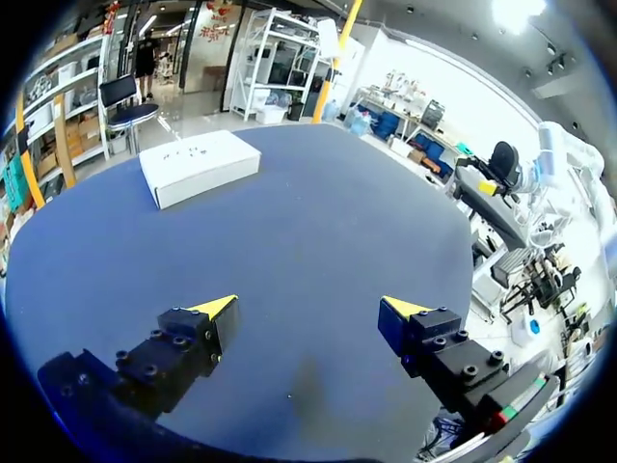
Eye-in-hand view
Compared with point (325, 350), is point (322, 242) farther from the camera? Answer yes or no. yes
Compared with point (369, 77), is point (206, 368) farther from the camera? Answer yes or no. no
Compared with point (216, 119), is point (163, 139) farther from the camera? Answer yes or no. no
How far off is point (154, 291) from whoever took this picture? Tell me briefly. Depth: 16.4 centimetres.
How far is point (154, 291) away from point (369, 77)? Tell me briefly. About 523.2 centimetres, straight-line.
Kindly provide the distance between point (216, 119) and point (163, 139). Tell me briefly. approx 96.4 centimetres
